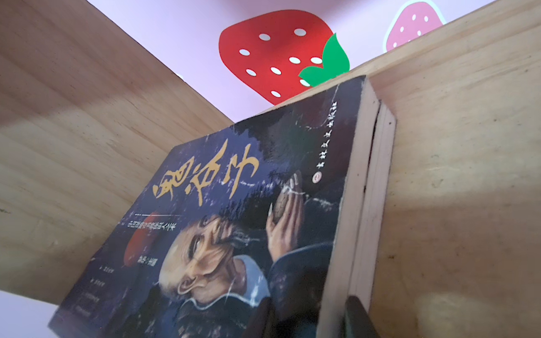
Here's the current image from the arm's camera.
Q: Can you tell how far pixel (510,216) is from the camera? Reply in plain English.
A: Pixel (510,216) is at a depth of 0.084 metres.
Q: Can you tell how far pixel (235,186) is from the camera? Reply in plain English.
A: Pixel (235,186) is at a depth of 0.158 metres.
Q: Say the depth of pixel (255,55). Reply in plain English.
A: Looking through the camera, pixel (255,55) is about 0.387 metres away.
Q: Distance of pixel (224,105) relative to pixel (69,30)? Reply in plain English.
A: The distance separating pixel (69,30) and pixel (224,105) is roughly 0.268 metres.
